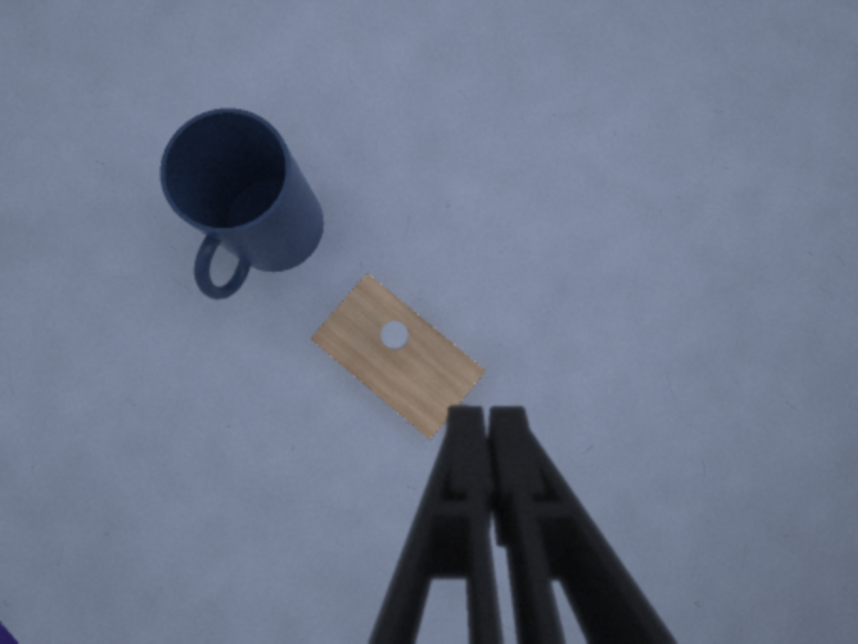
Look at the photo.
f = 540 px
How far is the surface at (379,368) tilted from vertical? roughly 90°
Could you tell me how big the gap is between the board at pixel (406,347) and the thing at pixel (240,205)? roughly 4.7 cm
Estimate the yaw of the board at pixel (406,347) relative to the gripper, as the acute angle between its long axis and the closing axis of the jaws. roughly 39°
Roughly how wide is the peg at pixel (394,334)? roughly 2.0 cm
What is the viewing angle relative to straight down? roughly 7°
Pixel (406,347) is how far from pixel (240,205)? roughly 18.2 cm
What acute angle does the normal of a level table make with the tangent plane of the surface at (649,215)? roughly 90°
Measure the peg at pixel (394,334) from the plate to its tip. roughly 2.9 cm
